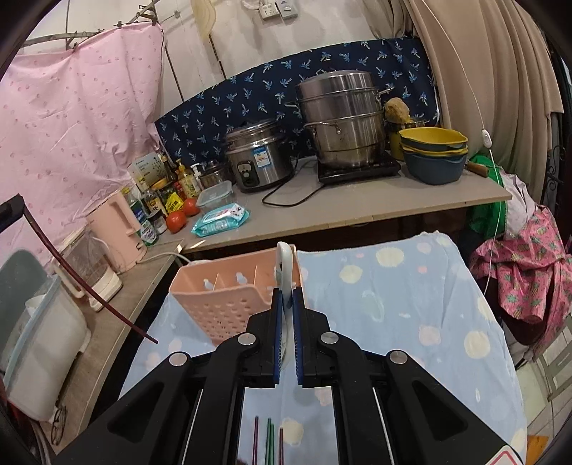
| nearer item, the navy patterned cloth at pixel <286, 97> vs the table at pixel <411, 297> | The table |
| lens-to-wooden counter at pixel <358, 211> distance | 0.55 m |
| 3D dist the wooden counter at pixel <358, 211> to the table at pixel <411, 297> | 0.28 m |
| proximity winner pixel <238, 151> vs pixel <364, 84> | Pixel <364, 84> |
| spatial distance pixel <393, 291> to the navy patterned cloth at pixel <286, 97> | 0.92 m |
